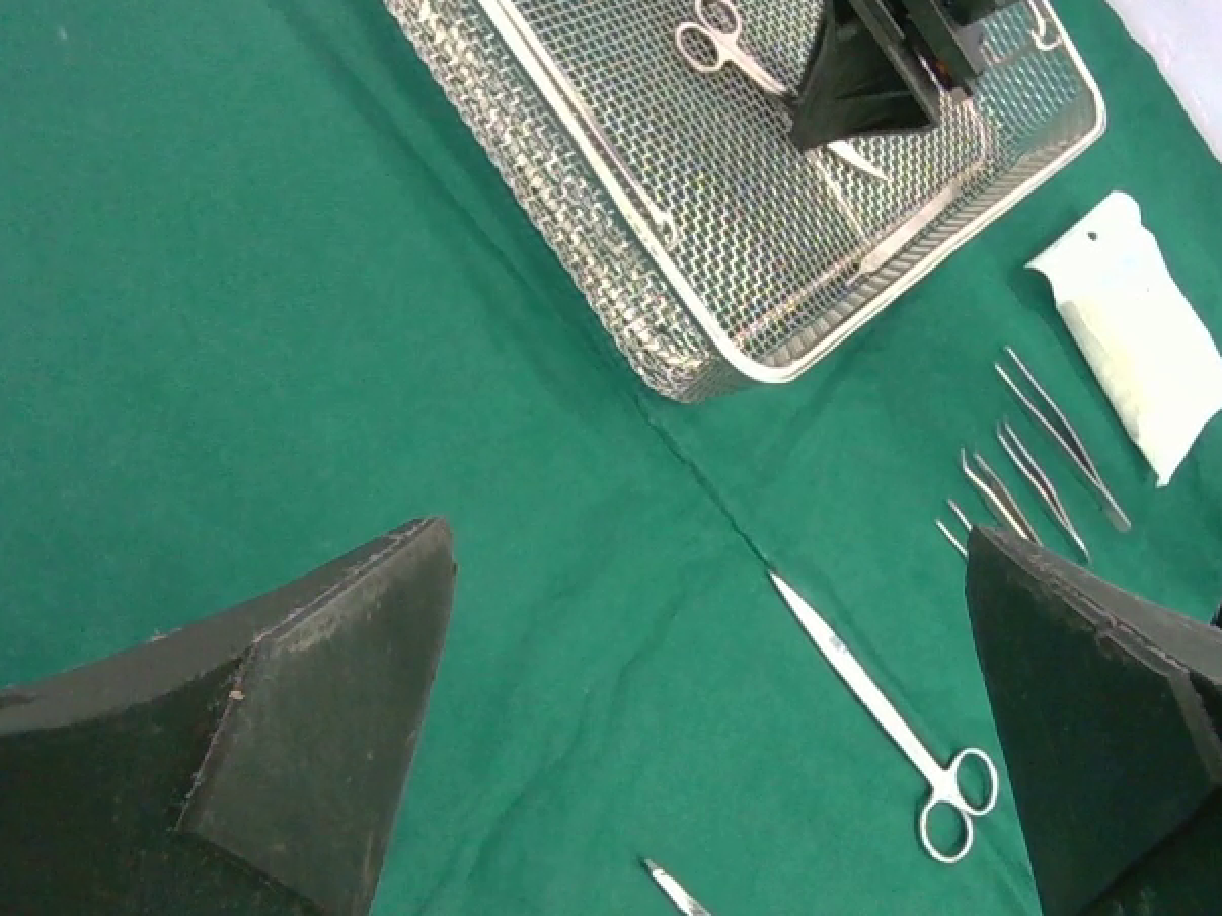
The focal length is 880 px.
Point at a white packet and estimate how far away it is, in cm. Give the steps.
Pixel: (1141, 337)
Endpoints: (1077, 223), (1199, 433)
Apparent span = sqrt((1199 - 1077)^2 + (433 - 223)^2) = 243 px
True span ≈ 15.5 cm
Distance from the camera = focal length * true span / apparent span = 880 * 15.5 / 243 = 56.1 cm
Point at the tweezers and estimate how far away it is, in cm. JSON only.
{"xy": [1064, 434], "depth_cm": 52.1}
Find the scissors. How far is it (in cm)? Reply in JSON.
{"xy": [945, 775], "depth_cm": 40.6}
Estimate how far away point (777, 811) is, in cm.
35.7
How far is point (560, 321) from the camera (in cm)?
35.9
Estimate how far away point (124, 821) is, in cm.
6.8
